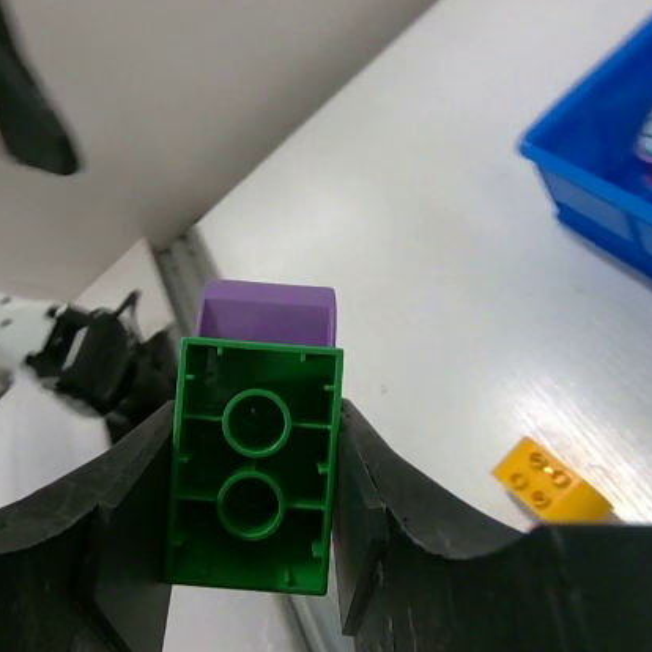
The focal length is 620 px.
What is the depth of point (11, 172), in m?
0.730
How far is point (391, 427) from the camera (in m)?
0.470
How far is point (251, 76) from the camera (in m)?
0.760
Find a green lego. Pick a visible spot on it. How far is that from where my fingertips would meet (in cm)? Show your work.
Where the fingertips would meet: pixel (257, 412), depth ≈ 14.9 cm
Green lego: pixel (252, 465), depth ≈ 12.0 cm
Ahead = object depth - fingertip depth = 12.0 - 14.9 = -2.9 cm
Right of the fingertips ≈ 0.0 cm
Down from the fingertips ≈ 0.7 cm
Total distance = √(ahead² + right² + down²) = √((-2.9)² + 0.0² + 0.7²) = 3.0 cm
